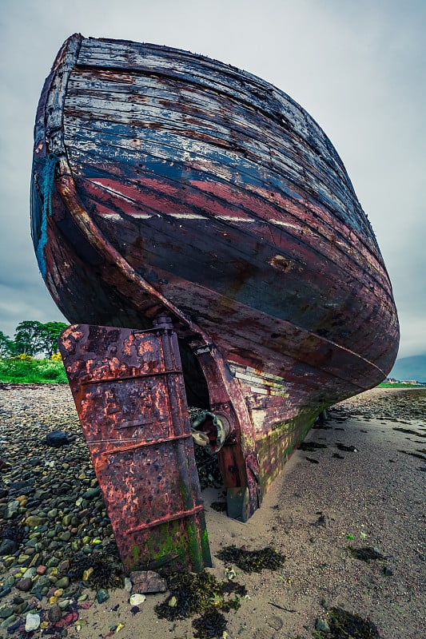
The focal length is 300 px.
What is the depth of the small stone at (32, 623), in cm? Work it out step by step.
Opposite edges: (32, 613), (32, 631)
True span ≈ 10.1 cm
Span in the image = 631 − 613 = 18 px
Depth = focal length × true span ÷ span in the image = 300 × 10.1 ÷ 18 = 168.3 cm
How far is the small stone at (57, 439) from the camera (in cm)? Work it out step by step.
Opposite edges: (45, 439), (69, 439)
True span ≈ 38.4 cm
Span in the image = 69 − 45 = 24 px
Depth = focal length × true span ÷ span in the image = 300 × 38.4 ÷ 24 = 480.0 cm
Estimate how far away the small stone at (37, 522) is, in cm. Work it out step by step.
Opposite edges: (25, 520), (46, 520)
True span ≈ 18.3 cm
Span in the image = 46 − 25 = 21 px
Depth = focal length × true span ÷ span in the image = 300 × 18.3 ÷ 21 = 261.4 cm
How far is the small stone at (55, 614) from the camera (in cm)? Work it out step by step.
Opposite edges: (55, 604), (55, 623)
True span ≈ 10.3 cm
Span in the image = 623 − 604 = 19 px
Depth = focal length × true span ÷ span in the image = 300 × 10.3 ÷ 19 = 162.6 cm
